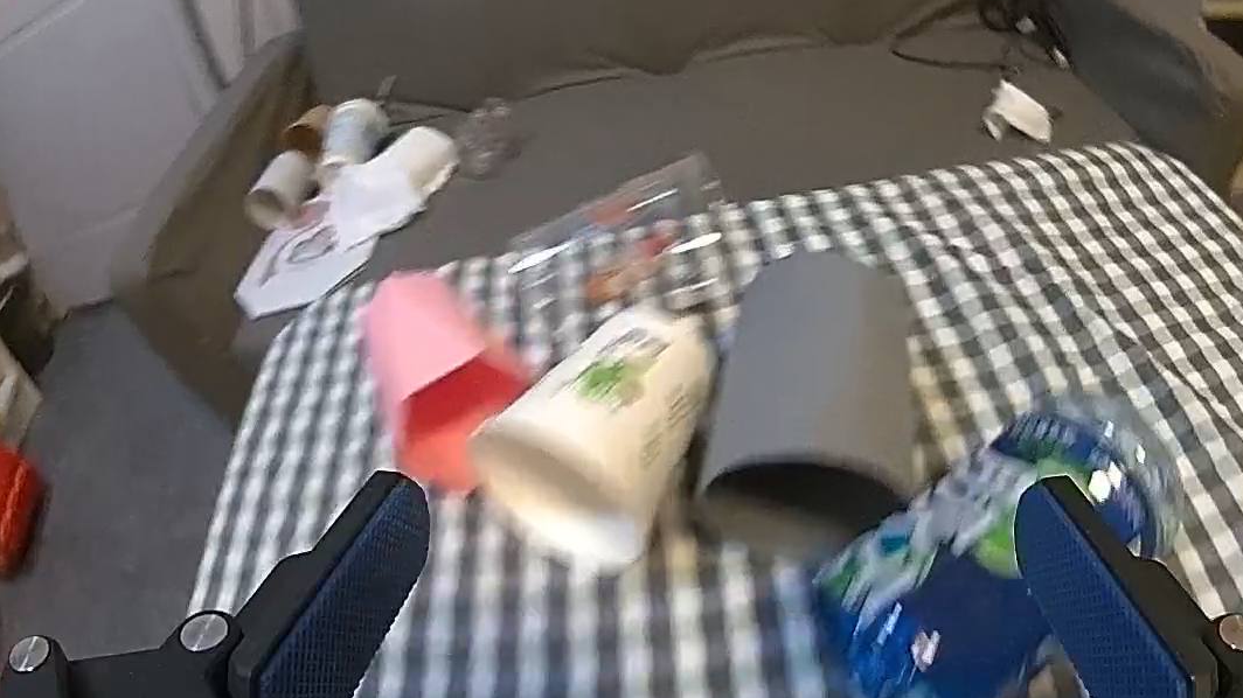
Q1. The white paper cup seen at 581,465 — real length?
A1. about 10.0 cm

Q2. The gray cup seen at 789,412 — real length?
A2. about 11.3 cm

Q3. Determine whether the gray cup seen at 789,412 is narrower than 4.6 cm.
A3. no

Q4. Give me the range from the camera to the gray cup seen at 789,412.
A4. about 21.6 cm

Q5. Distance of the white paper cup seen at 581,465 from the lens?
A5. about 21.8 cm

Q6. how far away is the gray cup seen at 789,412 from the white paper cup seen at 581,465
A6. about 6.7 cm

